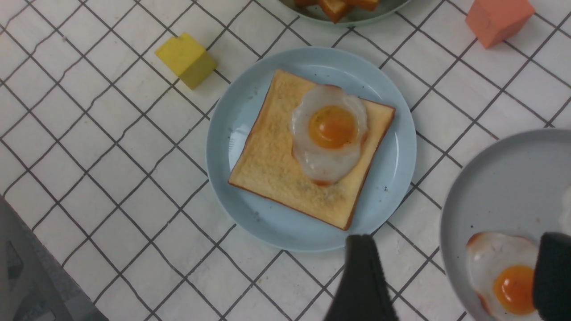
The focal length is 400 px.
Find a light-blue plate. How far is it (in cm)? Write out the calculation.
Pixel: (284, 228)
Endpoints: (216, 195), (405, 102)
Size in the image = √((405 - 216)² + (195 - 102)²) = 211 px
Physical size ≈ 18.7 cm
Distance from the camera = focal length · physical size / size in the image = 400 · 18.7 / 211 = 35.5 cm
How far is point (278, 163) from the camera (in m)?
0.36
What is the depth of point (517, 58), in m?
0.37
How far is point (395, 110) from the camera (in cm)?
36.1
